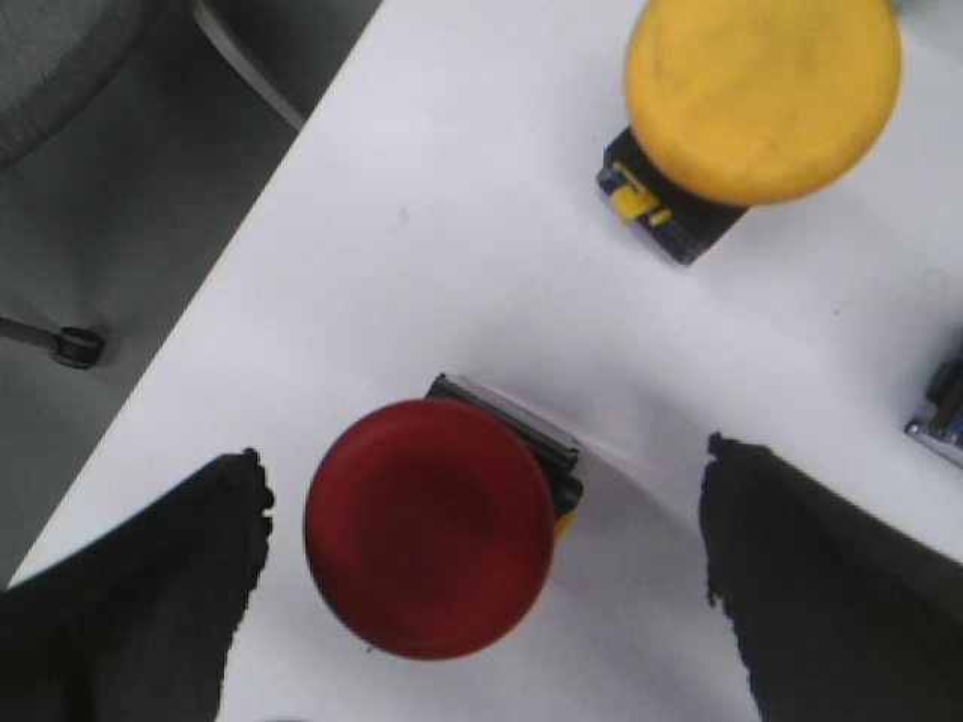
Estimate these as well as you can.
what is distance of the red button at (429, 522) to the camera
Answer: Looks like 110 millimeters.
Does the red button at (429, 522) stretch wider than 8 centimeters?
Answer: no
